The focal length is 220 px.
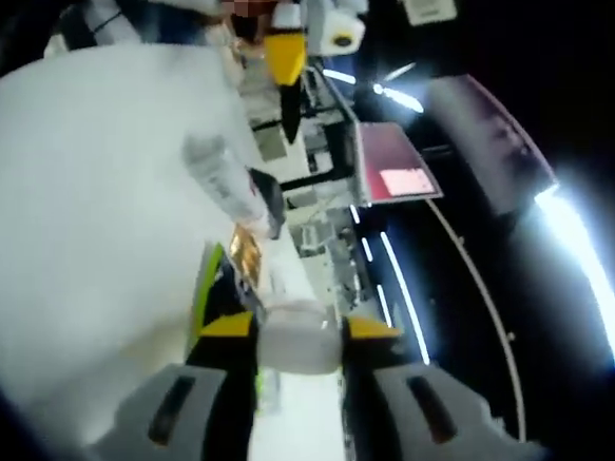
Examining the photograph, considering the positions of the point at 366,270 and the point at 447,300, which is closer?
the point at 447,300

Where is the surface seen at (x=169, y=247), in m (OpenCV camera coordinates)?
(-0.074, 0.010, 0.102)

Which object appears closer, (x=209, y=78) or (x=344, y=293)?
(x=209, y=78)

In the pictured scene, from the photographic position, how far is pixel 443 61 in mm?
1669

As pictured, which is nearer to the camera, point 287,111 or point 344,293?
point 287,111

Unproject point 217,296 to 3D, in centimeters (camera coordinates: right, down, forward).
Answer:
(-6.0, 4.6, 13.7)

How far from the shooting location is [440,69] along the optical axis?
1.791 meters

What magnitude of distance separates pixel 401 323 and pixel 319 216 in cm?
338.9

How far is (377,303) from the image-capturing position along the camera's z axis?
5.037 meters

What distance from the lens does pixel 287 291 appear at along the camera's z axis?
0.348 m

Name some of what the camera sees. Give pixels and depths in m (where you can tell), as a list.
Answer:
- white product (299,348): 0.087 m
- tube (218,180): 0.142 m
- table (81,235)

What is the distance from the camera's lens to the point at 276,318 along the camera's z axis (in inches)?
3.75

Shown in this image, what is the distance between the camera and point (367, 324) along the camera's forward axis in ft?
0.323

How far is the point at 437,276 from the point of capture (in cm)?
348.9

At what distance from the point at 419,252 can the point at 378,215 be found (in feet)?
5.010

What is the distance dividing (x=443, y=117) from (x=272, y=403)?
2.798 ft

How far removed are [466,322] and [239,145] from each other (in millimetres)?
3692

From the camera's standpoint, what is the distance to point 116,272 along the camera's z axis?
0.063 m
